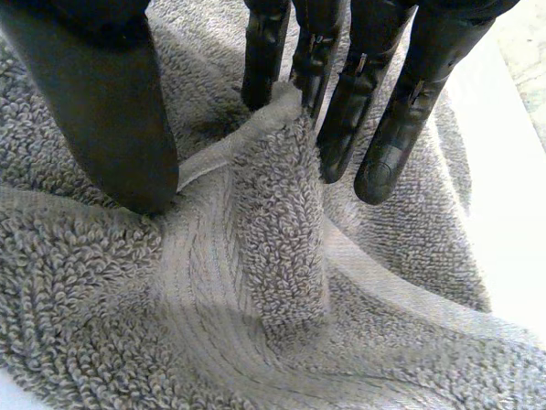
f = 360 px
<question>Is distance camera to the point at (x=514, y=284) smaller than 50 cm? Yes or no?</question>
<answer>Yes</answer>
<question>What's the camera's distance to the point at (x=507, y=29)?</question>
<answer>56.6 cm</answer>
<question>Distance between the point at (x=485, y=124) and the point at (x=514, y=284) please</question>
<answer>18.6 cm</answer>
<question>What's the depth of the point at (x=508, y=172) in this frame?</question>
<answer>39.7 cm</answer>
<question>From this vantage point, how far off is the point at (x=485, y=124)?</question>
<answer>40.4 cm</answer>
